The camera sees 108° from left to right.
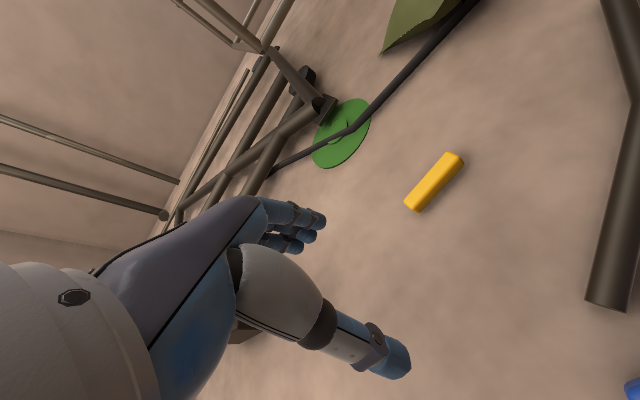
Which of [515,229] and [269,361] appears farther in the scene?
[269,361]

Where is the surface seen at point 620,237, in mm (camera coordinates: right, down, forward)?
(283, 35, 220)

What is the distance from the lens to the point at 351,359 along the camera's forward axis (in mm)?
93

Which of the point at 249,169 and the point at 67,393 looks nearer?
the point at 67,393

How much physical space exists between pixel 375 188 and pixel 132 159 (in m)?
3.053

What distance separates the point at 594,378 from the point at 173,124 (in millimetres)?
3154

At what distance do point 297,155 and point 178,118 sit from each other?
95.71 inches

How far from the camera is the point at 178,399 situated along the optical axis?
0.050m

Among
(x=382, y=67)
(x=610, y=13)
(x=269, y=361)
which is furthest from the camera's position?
(x=382, y=67)

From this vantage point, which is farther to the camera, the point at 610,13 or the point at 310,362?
the point at 310,362

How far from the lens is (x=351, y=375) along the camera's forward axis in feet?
1.281

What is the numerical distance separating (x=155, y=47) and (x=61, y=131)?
1.215m

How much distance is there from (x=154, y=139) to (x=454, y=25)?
9.741 feet

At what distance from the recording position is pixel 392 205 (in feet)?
1.475

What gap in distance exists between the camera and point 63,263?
2.540 meters

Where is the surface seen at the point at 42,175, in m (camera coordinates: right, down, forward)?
(-2.564, -0.226, 2.153)

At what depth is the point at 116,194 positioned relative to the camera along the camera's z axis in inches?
106.14

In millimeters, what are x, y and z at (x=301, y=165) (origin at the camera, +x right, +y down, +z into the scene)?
(-61, -113, 764)

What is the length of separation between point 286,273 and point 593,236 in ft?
1.141

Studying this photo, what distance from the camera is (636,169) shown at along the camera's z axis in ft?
0.744

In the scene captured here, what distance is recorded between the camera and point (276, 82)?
1.035 m

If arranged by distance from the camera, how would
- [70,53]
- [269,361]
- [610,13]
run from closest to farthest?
1. [610,13]
2. [269,361]
3. [70,53]

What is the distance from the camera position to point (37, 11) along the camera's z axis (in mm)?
1822
